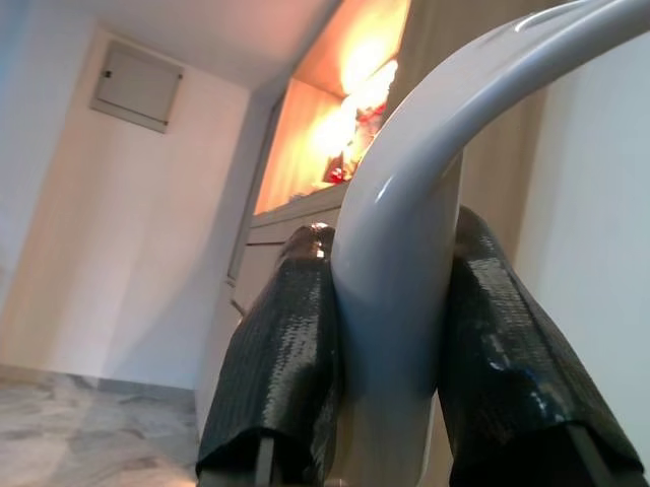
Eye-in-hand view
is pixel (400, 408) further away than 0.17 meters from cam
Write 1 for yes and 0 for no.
0
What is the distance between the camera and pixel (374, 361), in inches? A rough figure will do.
approx. 3 inches
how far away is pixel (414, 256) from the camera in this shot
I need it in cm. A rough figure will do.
approx. 6 centimeters
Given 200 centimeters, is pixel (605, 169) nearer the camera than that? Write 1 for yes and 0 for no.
1
